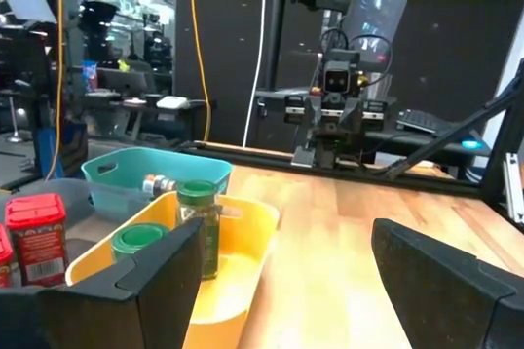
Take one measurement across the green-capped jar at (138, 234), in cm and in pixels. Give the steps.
Real span ~ 4.2 cm
Edges: (112, 250), (157, 224)
Apparent span = sqrt((157 - 112)**2 + (250 - 224)**2) = 52 px
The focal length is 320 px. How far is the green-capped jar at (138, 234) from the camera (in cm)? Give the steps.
Distance from the camera = focal length * real span / apparent span = 320 * 4.2 / 52 = 25.8 cm
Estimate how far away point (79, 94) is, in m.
2.40
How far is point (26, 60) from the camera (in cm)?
216.1
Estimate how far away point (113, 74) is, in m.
2.47
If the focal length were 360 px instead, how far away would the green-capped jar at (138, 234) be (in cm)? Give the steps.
Distance from the camera = focal length * real span / apparent span = 360 * 4.2 / 52 = 29.1 cm
